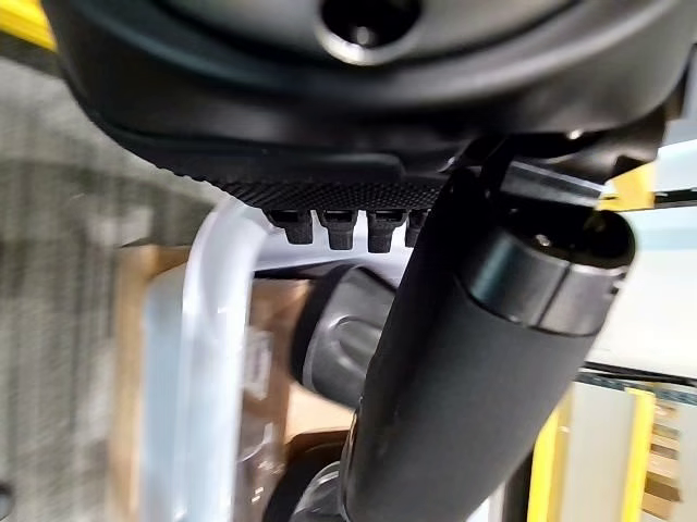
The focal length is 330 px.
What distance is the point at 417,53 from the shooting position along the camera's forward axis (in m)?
0.043

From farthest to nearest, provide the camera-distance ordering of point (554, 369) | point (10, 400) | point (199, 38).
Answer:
1. point (10, 400)
2. point (554, 369)
3. point (199, 38)

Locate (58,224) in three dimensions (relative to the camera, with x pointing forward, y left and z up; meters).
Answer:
(0.478, 0.447, 0.072)

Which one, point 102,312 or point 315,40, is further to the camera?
point 102,312

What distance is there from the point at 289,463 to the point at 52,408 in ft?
1.399

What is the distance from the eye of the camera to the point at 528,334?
6.3 centimetres

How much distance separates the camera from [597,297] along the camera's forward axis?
0.198ft

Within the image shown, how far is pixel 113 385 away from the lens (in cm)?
54.0

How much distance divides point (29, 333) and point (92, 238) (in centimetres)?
15.6

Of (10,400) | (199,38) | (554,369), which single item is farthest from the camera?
(10,400)

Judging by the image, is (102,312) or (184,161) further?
(102,312)

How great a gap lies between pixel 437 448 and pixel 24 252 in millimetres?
624

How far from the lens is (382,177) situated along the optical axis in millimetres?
67

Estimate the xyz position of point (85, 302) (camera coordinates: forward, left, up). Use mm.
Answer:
(507, 431, -45)

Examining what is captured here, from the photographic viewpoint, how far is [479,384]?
0.230 feet

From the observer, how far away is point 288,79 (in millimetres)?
47

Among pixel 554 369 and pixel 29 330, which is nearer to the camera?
pixel 554 369

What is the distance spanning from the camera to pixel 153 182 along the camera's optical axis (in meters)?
0.557

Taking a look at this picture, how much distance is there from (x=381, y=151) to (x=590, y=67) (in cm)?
3.1

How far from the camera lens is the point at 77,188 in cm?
49.1

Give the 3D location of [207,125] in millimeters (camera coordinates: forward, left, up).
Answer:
(52, 25, 24)

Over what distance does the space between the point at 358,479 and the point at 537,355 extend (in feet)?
0.205

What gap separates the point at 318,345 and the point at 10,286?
18.46 inches
